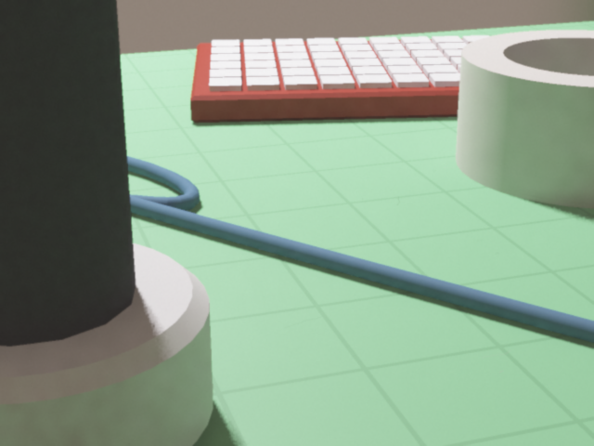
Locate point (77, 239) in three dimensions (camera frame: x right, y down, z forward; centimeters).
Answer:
(-4.8, 0.4, 22.5)

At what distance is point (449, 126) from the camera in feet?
1.67

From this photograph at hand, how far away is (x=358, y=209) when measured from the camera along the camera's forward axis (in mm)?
402

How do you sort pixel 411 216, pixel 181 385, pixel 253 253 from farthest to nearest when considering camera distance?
pixel 411 216 → pixel 253 253 → pixel 181 385

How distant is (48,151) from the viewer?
214 mm

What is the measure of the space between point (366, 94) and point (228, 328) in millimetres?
234

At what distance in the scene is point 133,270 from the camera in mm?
251

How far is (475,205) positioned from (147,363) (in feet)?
0.69

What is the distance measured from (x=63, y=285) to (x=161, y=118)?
30.7cm

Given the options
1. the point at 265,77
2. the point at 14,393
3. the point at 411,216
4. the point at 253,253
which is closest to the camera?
the point at 14,393

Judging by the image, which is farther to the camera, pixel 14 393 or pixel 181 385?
pixel 181 385

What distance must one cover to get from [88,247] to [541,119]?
225 mm

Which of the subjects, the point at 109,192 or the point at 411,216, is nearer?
the point at 109,192

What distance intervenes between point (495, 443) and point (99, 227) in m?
0.11

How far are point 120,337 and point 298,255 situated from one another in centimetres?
13.0

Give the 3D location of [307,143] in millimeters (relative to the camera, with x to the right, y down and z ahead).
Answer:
(5, -37, 483)

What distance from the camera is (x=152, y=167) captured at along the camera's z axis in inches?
17.07

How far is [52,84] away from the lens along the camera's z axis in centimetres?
21.0

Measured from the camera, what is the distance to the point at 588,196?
0.40 metres

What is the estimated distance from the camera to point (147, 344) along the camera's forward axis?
0.748 ft

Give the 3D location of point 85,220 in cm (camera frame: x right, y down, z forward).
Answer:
(-4.6, -0.1, 22.5)

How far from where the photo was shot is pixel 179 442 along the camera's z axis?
240mm
